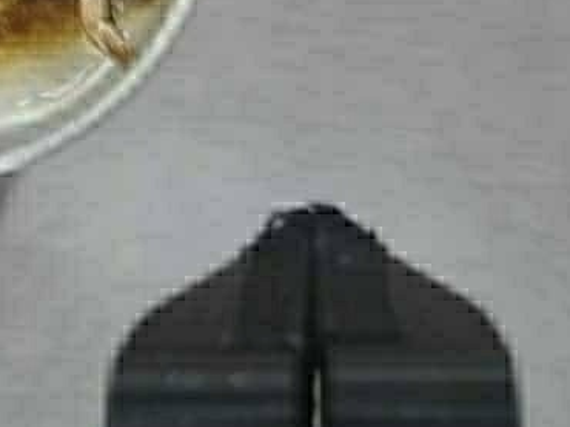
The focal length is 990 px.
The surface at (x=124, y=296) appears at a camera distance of 534 mm.
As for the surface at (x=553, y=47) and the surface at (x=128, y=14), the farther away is the surface at (x=553, y=47).
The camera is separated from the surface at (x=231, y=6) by 572 mm.
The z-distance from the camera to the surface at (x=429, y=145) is 519 mm.
